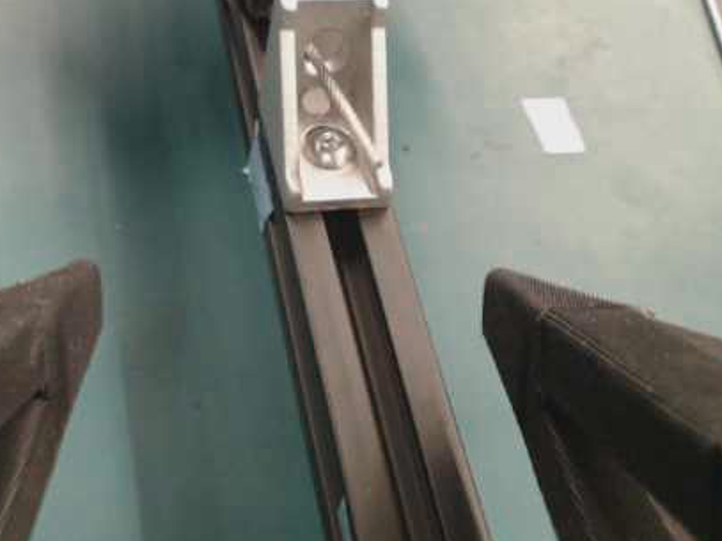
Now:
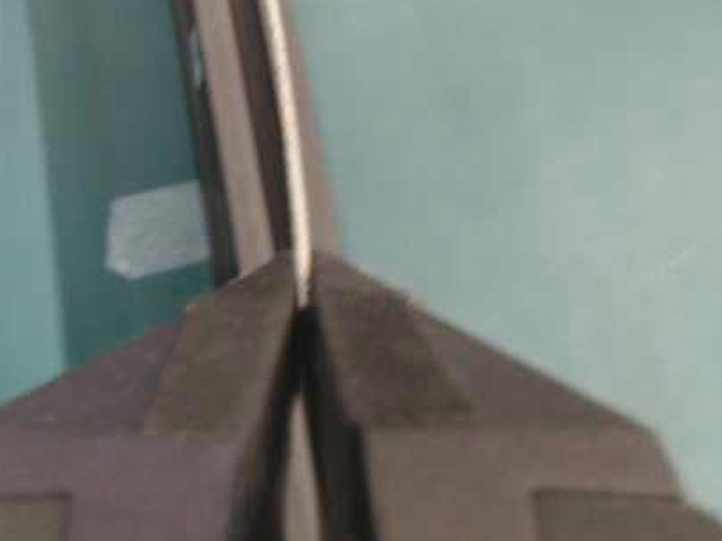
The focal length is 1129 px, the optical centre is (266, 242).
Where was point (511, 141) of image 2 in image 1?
out of view
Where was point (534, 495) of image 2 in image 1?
on the gripper
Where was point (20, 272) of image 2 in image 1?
out of view
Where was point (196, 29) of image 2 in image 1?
[344, 498]
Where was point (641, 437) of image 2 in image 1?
on the gripper
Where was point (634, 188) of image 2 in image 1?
out of view
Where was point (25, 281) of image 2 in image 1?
out of view
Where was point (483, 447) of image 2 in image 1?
on the gripper
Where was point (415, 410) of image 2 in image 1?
on the gripper
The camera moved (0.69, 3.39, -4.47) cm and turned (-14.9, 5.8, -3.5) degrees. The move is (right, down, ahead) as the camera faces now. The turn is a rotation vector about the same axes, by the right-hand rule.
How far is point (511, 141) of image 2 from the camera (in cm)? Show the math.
Match in image 1: out of view, so can't triangulate
Estimated depth ~ 26.1 cm
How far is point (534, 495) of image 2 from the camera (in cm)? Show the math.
Match in image 1: it moves with the camera, so can't triangulate
Estimated depth ~ 8.0 cm
